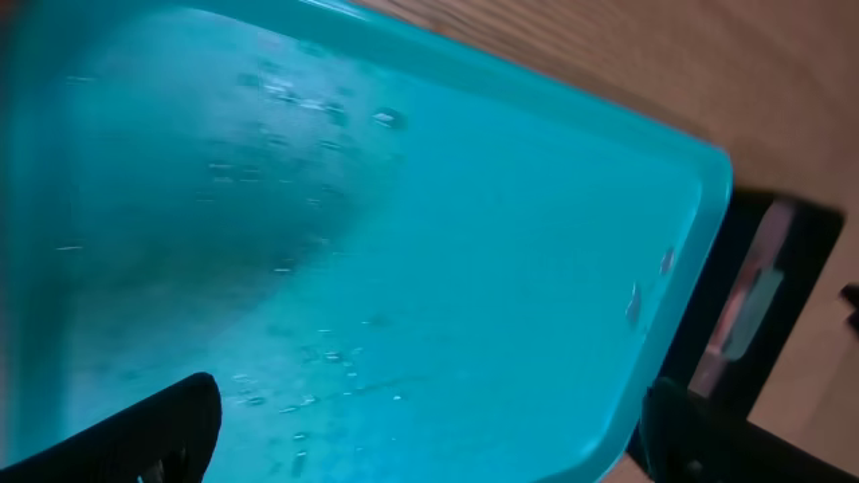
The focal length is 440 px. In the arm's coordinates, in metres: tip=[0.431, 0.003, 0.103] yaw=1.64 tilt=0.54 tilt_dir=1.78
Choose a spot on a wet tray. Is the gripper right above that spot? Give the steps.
Wet tray: pixel (404, 228)
Where the gripper would land: (298, 239)
Offset right in the picture ≈ 0.050 m
Offset up in the picture ≈ -0.005 m (as if seen from straight overhead; perspective puts the point's pixel above the landing spot)
Picture right, in the arm's axes = (cos(yaw), sin(yaw)) = (cos(1.64), sin(1.64)) = (-0.069, 0.998)
Picture up, in the arm's axes = (-sin(yaw), cos(yaw)) = (-0.998, -0.069)
Move = offset right × picture right + offset up × picture up = 0.050 × (-0.069, 0.998) + (-0.005) × (-0.998, -0.069) = (0.002, 0.050) m
Goal = tip + move = (0.431, 0.003) + (0.002, 0.050) = (0.433, 0.053) m
Length of the move = √(0.002² + 0.050²) = 0.050 m
Lined up (within 0.02 m)? 0.050 ≥ 0.02, so no
